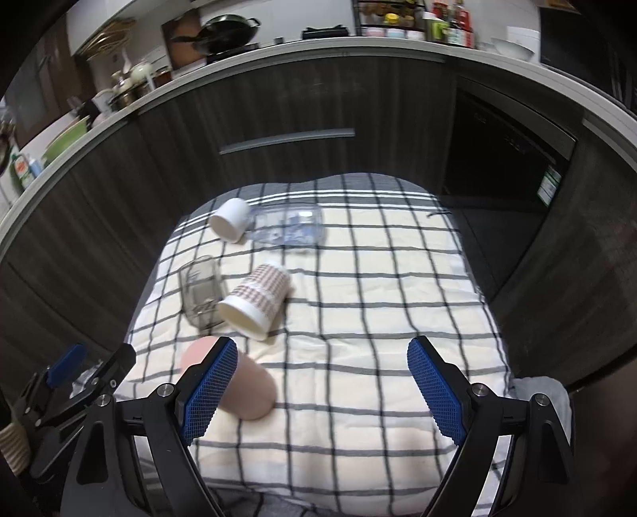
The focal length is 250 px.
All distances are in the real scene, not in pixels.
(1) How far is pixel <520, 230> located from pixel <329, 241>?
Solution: 0.508 m
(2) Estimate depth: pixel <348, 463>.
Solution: 0.204 m
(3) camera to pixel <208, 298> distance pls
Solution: 0.298 m
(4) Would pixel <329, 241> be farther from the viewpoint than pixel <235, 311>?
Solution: Yes
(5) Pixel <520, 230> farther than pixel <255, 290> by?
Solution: 0.186 m
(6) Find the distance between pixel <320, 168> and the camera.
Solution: 1.010 m
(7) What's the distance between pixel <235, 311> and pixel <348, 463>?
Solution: 0.220 m
